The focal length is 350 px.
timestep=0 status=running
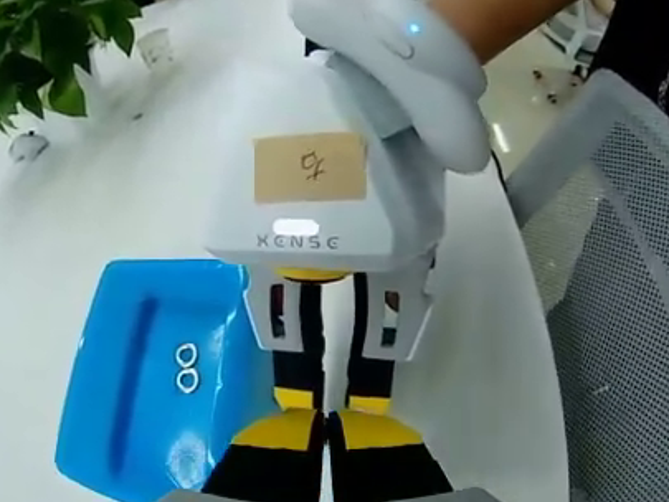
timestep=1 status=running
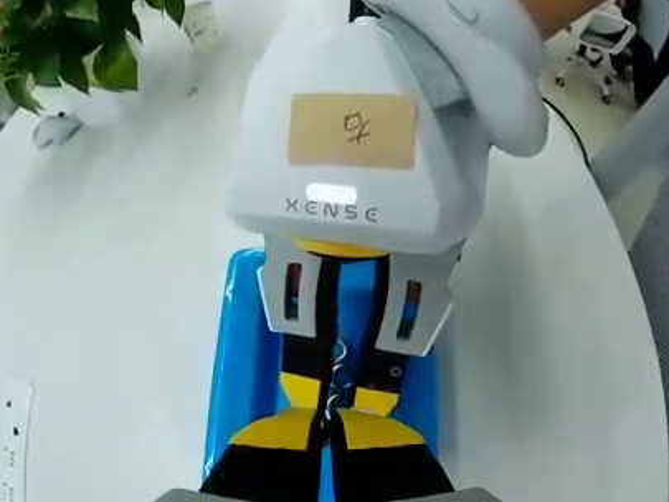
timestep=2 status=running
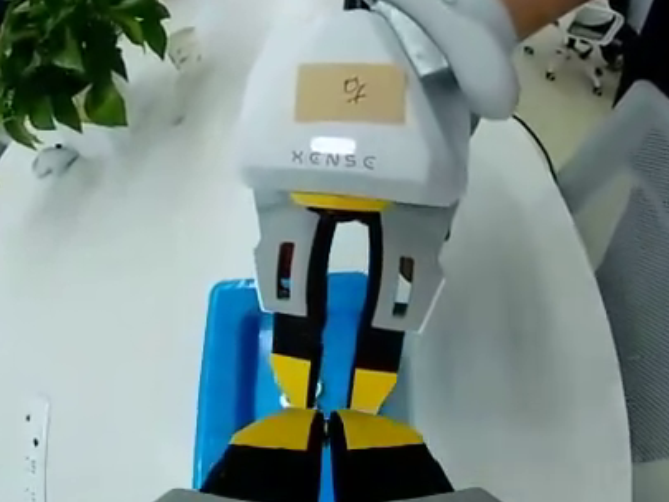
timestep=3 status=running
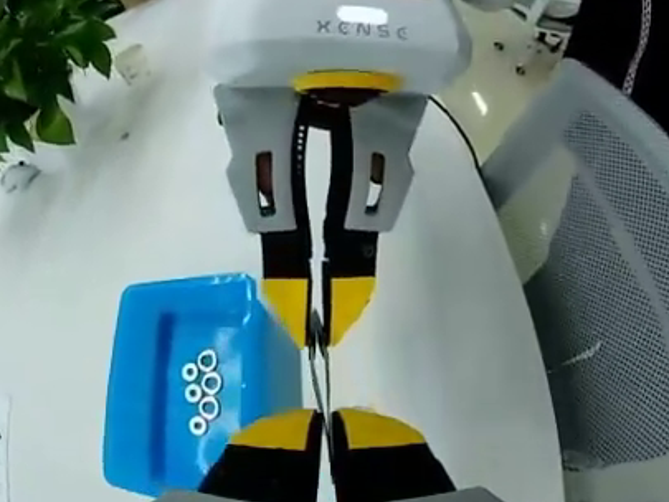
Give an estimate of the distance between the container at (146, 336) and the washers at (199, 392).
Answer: 0.068m.
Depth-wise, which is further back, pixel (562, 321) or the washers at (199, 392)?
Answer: Pixel (562, 321).
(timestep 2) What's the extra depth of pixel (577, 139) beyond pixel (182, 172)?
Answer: 0.925m.
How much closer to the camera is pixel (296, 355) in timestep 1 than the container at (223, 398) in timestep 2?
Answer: 0.073m.
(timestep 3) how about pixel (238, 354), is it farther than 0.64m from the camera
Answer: No.
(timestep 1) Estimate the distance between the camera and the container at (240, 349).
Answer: 0.205m.
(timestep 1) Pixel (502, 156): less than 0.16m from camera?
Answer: No.
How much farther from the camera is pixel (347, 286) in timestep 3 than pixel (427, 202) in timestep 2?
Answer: 0.078m.
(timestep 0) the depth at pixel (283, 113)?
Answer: 0.076m.
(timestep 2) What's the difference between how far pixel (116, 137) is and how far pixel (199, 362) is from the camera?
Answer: 0.213m.
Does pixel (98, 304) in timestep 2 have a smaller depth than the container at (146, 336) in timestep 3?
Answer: No.
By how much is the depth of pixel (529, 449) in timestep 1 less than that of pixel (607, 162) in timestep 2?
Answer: 0.090m.
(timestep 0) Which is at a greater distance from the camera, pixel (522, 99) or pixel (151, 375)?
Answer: Pixel (522, 99).
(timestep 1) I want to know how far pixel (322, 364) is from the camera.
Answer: 0.158m.
